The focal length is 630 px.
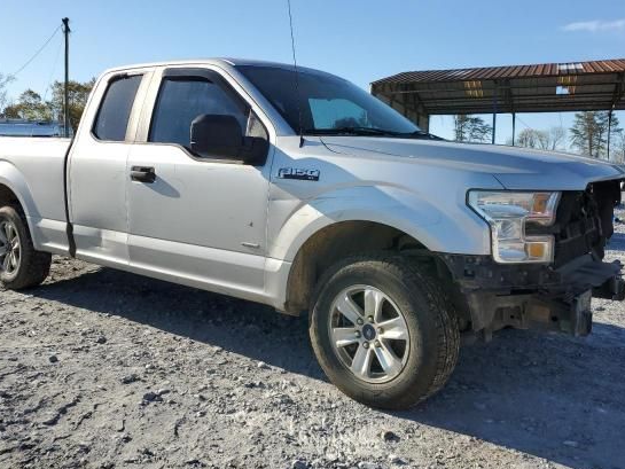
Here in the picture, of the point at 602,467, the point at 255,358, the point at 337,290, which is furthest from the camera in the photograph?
the point at 255,358

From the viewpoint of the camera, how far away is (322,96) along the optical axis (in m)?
4.52

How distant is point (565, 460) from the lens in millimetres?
2974

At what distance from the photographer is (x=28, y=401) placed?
3378mm

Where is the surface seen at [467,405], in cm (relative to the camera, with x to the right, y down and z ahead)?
(88, 97, 357)

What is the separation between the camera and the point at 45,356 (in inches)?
162

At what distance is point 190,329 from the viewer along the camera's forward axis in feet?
15.7

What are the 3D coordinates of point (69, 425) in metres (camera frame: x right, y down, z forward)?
(-1.22, 0.96, 3.12)

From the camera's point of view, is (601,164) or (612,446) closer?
(612,446)

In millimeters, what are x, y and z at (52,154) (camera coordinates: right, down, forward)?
(-2185, -674, 5204)

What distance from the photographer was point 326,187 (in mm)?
3523

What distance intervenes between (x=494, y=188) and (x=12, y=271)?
4.65m

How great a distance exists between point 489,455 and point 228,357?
1.88 metres

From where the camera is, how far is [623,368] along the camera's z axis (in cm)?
420

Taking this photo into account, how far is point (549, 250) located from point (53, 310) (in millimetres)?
4027

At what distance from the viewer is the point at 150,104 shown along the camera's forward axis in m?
4.64

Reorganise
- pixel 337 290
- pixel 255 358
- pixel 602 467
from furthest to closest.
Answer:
pixel 255 358 > pixel 337 290 > pixel 602 467

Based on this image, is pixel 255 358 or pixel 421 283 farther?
pixel 255 358

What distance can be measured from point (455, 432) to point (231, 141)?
2.03 metres

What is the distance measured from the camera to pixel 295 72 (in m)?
4.57

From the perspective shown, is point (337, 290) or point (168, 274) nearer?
point (337, 290)

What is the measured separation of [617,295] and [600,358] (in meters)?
0.82

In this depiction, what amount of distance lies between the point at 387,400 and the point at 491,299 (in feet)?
2.55
